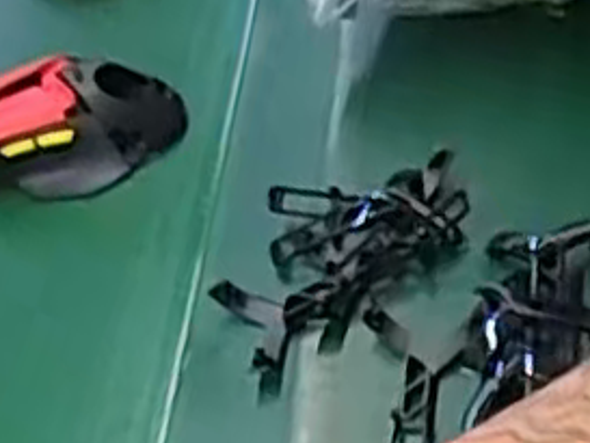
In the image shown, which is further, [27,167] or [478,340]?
[27,167]

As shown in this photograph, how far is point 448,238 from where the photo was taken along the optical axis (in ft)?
1.845

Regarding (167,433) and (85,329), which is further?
(85,329)

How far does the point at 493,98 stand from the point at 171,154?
0.512 feet

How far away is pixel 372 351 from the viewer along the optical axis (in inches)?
20.97

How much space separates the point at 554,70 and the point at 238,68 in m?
0.154

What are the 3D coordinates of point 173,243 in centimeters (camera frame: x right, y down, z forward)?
(-5.2, 0.9, 60.2)

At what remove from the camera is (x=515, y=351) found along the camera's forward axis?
50.9 cm

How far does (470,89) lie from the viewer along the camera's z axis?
25.57 inches

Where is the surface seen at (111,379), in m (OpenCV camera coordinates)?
(-0.074, 0.064, 0.567)

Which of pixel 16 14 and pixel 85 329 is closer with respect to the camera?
pixel 85 329

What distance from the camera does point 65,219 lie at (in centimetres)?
65.8

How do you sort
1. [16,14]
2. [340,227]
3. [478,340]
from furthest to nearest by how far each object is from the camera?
[16,14] > [340,227] > [478,340]

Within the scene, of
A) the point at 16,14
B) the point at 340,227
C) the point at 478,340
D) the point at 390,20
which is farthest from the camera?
the point at 16,14

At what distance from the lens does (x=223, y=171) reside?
0.617m

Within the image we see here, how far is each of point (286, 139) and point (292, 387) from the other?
134mm

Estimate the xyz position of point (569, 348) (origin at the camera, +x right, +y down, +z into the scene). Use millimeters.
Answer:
(102, 48, 504)

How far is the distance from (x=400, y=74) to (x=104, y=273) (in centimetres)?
16.7

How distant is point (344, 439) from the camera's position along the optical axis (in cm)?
51.2

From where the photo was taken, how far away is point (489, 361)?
51.1cm

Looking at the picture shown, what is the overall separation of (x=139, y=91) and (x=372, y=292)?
6.55 inches

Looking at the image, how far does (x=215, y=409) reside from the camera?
540 millimetres

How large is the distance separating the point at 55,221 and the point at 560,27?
0.255 metres
